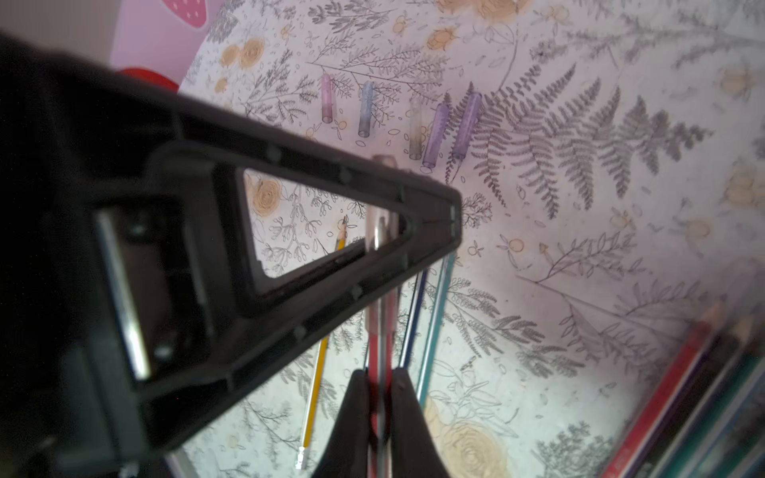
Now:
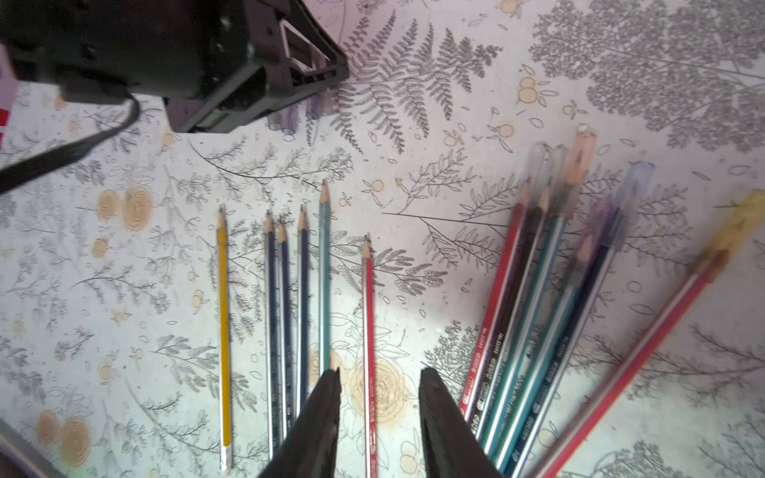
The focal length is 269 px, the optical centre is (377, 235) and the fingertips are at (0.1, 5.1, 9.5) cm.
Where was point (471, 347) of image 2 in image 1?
[600, 460]
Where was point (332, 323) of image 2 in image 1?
[436, 370]
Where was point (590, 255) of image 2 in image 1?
out of view
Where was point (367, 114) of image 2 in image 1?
[519, 167]
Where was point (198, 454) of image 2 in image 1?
[275, 441]
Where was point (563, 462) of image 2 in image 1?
out of view
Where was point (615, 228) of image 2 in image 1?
out of view
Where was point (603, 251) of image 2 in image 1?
out of view
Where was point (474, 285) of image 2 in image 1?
[617, 392]
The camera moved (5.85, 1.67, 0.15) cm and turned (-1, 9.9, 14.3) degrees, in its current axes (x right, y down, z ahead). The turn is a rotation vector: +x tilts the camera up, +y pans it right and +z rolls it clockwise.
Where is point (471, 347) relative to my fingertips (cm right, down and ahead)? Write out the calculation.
Same point in image 1: (600, 460)
Lens distortion: small
Without the rotation = (600, 460) rotated by (1, -9.9, -14.3) degrees = (568, 377)
Shift in x = 568 − 471 = 97 px
Pixels from centre = 568 − 377 = 191 px
Depth = (focal length × move right − pixels from centre × move ahead) ÷ shift = (269 × 5.85 − 191 × 0.15) ÷ 97 = (1573.65 − 28.65) ÷ 97 = 1545 ÷ 97 = 15.9 cm
Right of the camera ≈ 5.6 cm
Down from the camera ≈ 6.2 cm
Offset = (right, down, depth) − fingertips = (5.6, 6.2, 15.9) − (0.1, 5.1, 9.5) = (5.5, 1.1, 6.4) cm
If I closed now, would that point be between the fingertips? no
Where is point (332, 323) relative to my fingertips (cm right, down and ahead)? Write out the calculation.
Same point in image 1: (436, 370)
Lens distortion: small
Without the rotation = (436, 370) rotated by (1, -9.9, -14.3) degrees = (418, 348)
Shift in x = 418 − 332 = 86 px
Pixels from centre = 418 − 377 = 41 px
Depth = (focal length × move right − pixels from centre × move ahead) ÷ shift = (269 × 5.85 − 41 × 0.15) ÷ 86 = (1573.65 − 6.15) ÷ 86 = 1567.5 ÷ 86 = 18.2 cm
Right of the camera ≈ -3.0 cm
Down from the camera ≈ 5.5 cm
Offset = (right, down, depth) − fingertips = (-3.0, 5.5, 18.2) − (0.1, 5.1, 9.5) = (-3.1, 0.4, 8.7) cm
If I closed now, would that point be between the fingertips? no
